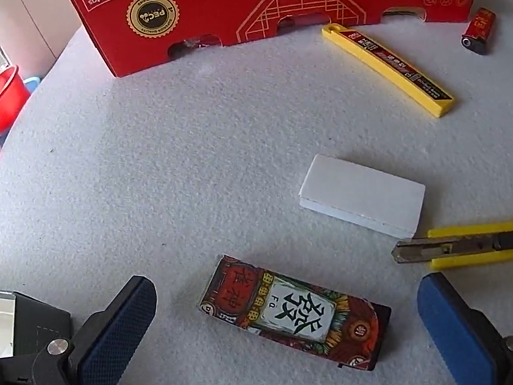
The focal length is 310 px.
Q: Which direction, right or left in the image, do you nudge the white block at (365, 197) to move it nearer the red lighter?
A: right
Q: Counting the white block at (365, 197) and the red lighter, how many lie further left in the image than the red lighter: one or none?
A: one
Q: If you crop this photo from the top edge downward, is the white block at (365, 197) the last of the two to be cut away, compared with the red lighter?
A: yes
